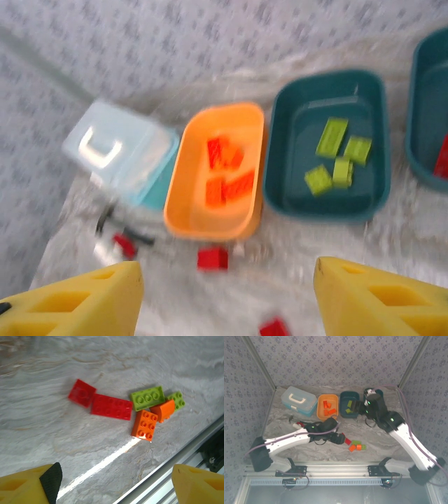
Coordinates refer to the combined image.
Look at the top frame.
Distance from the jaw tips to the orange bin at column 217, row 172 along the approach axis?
Still 40 cm.
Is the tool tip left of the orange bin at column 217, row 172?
No
